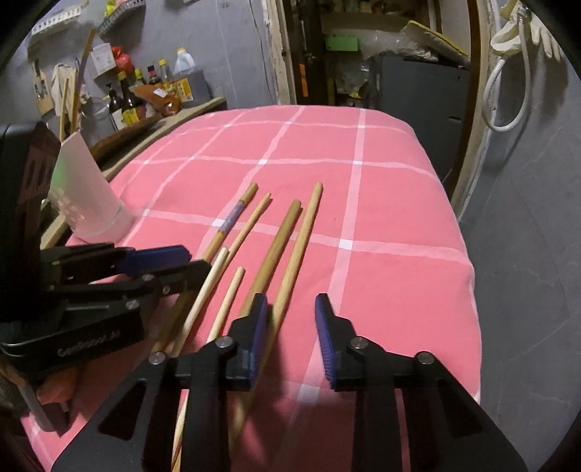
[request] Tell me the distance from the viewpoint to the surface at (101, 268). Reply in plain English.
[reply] The surface at (101, 268) sits 4.7 in from the camera.
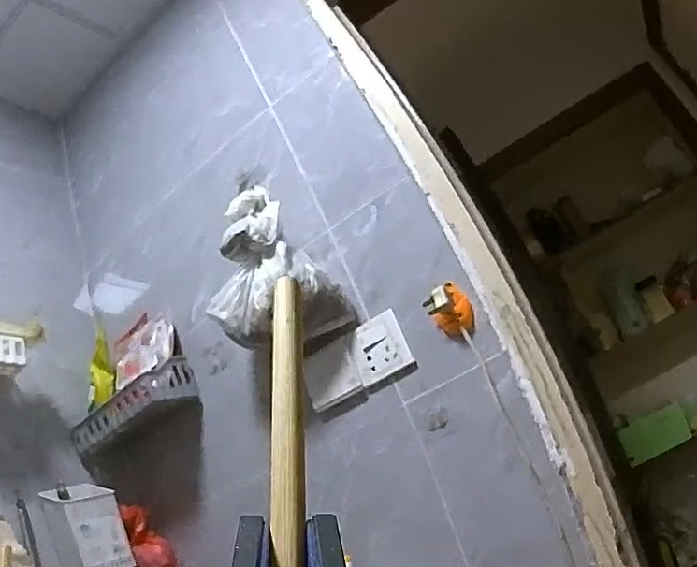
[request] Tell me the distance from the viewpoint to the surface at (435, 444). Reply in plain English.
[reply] The surface at (435, 444) sits 29.5 in from the camera.
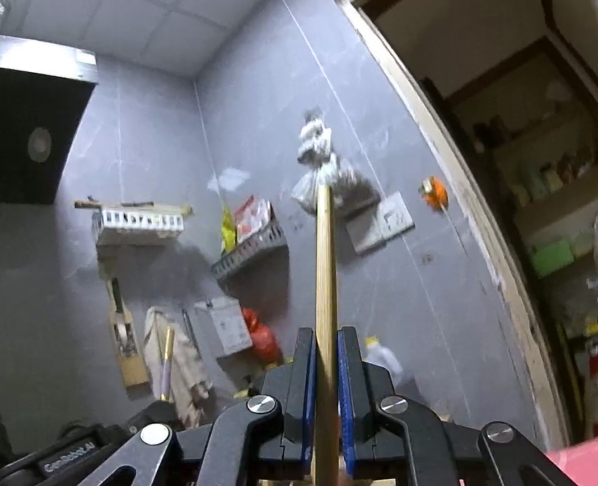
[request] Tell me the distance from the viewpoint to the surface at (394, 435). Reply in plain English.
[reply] The surface at (394, 435) sits 2.7 in from the camera.
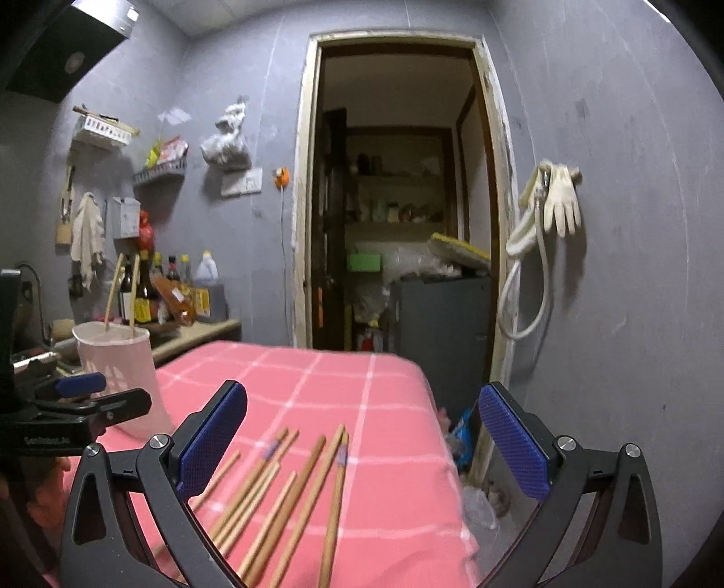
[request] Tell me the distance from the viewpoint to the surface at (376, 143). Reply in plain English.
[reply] The surface at (376, 143) sits 81.3 in from the camera.
